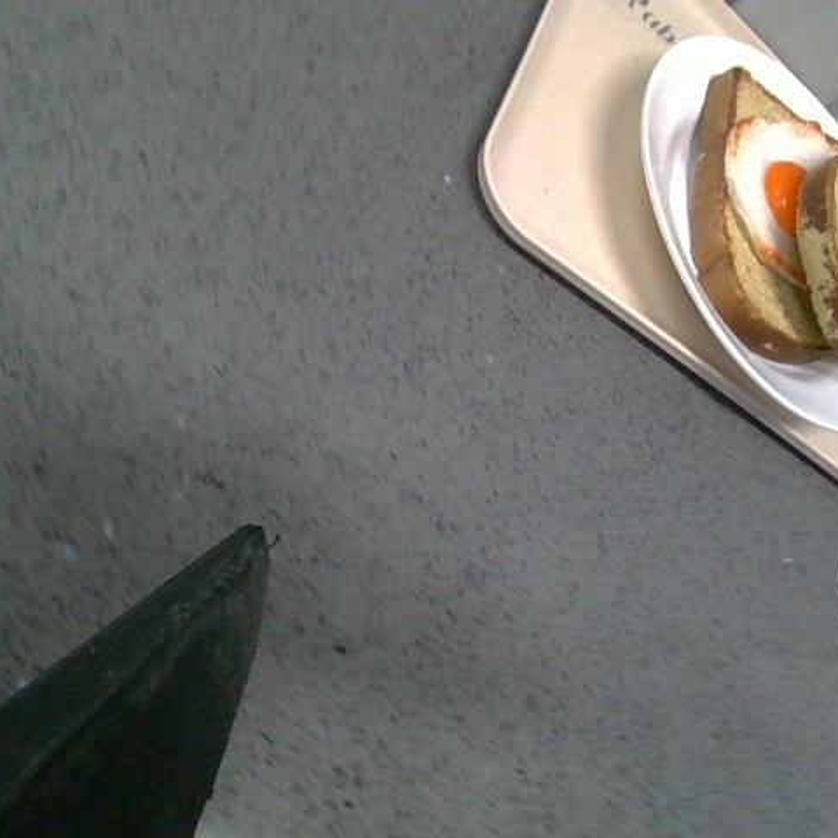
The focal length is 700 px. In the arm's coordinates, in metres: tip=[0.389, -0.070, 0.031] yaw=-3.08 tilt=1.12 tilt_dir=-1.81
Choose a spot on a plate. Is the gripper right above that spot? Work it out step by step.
Plate: at (837, 393)
Where the gripper would land: (273, 676)
Error right in the picture ≈ 0.254 m
Error up in the picture ≈ 0.160 m
Picture right, in the arm's axes = (cos(yaw), sin(yaw)) = (cos(-3.08), sin(-3.08)) = (-0.998, -0.062)
Picture up, in the arm's axes = (-sin(yaw), cos(yaw)) = (0.062, -0.998)
Move = error right × picture right + error up × picture up = 0.254 × (-0.998, -0.062) + 0.160 × (0.062, -0.998) = (-0.244, -0.175) m
Target = tip + move = (0.389, -0.070) + (-0.244, -0.175) = (0.145, -0.245) m
Length of the move = √((-0.244)² + (-0.175)²) = 0.300 m
Lined up (within 0.02 m)? 0.300 ≥ 0.02, so no
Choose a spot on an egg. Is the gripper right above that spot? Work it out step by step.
Egg: at (770, 156)
Where the gripper would land: (273, 676)
Error right in the picture ≈ 0.183 m
Error up in the picture ≈ 0.257 m
Picture right, in the arm's axes = (cos(yaw), sin(yaw)) = (cos(-3.08), sin(-3.08)) = (-0.998, -0.062)
Picture up, in the arm's axes = (-sin(yaw), cos(yaw)) = (0.062, -0.998)
Move = error right × picture right + error up × picture up = 0.183 × (-0.998, -0.062) + 0.257 × (0.062, -0.998) = (-0.167, -0.268) m
Target = tip + move = (0.389, -0.070) + (-0.167, -0.268) = (0.222, -0.338) m
Length of the move = √((-0.167)² + (-0.268)²) = 0.316 m
Lined up (within 0.02 m)? 0.316 ≥ 0.02, so no
